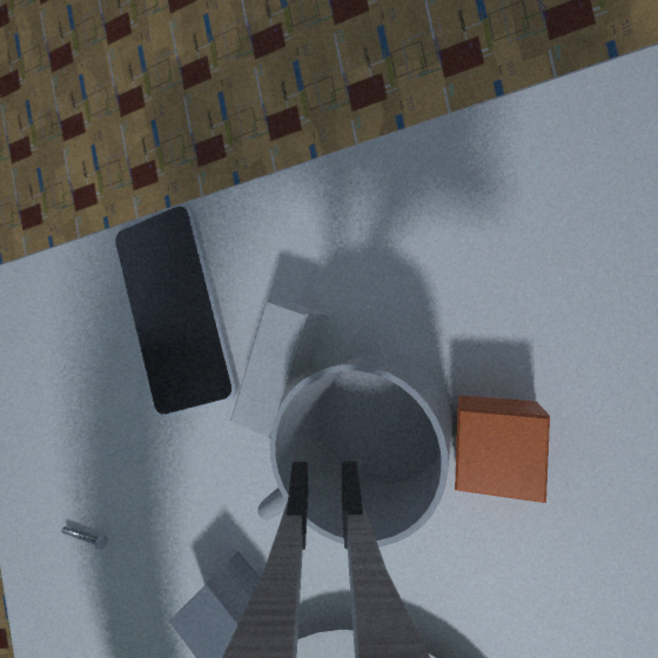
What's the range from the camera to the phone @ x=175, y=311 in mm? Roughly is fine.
323 millimetres
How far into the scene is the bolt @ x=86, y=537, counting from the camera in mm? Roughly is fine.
354 millimetres
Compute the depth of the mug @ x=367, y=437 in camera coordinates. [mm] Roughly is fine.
285 millimetres
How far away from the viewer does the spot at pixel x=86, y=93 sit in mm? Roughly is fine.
1168 millimetres
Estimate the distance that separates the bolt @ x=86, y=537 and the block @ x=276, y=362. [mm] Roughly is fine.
246 millimetres
